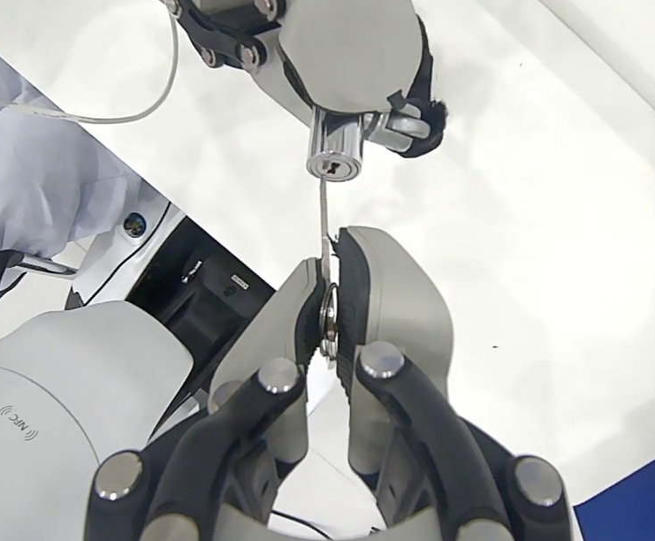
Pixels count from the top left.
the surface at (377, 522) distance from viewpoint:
1.401 metres
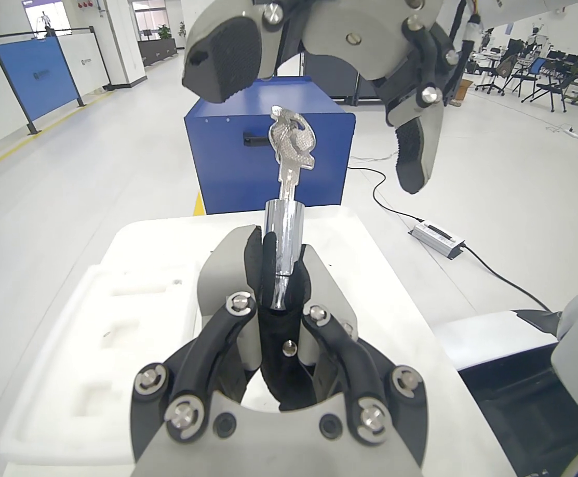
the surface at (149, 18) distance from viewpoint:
5.681 metres
